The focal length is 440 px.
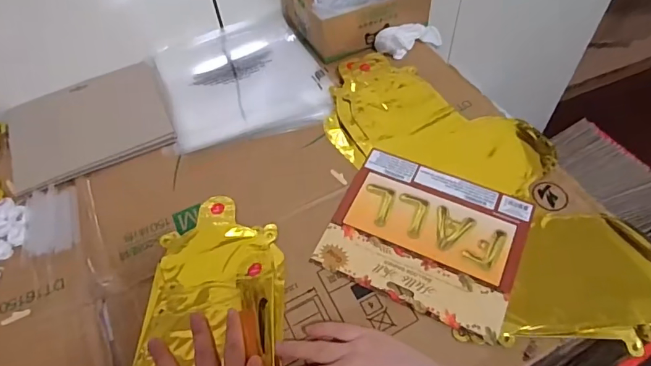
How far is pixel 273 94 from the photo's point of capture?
73.5 cm

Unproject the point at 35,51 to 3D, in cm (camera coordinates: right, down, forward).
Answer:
(-39.3, -17.9, 59.4)

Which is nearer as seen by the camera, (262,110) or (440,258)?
(440,258)

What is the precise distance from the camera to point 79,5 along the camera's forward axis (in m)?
0.574

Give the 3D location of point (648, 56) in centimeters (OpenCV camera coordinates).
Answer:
(133.5, -52.3, 181.2)

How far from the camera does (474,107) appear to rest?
573 millimetres

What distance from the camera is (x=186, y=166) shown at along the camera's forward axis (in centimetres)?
54.4

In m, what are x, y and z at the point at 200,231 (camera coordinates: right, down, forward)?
(-0.136, 0.053, 0.478)

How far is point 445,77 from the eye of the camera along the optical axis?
1.992 ft

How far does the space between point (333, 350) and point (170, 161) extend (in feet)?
1.012

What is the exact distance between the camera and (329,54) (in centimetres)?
62.4

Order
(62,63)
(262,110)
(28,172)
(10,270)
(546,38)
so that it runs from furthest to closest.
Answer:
(546,38) > (262,110) > (62,63) > (28,172) > (10,270)

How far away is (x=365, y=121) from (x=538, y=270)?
26.3 centimetres

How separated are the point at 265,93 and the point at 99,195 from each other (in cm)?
31.5

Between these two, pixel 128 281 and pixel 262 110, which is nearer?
pixel 128 281

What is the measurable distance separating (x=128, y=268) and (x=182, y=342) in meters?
0.104

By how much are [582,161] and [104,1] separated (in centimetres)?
83.6

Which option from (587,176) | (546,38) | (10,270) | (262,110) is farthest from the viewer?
(546,38)

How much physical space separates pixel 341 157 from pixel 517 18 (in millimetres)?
1060

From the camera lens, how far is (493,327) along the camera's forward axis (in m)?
0.408

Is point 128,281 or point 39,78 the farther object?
point 39,78

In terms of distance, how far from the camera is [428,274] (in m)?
0.439

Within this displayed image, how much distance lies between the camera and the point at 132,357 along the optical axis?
0.417 m
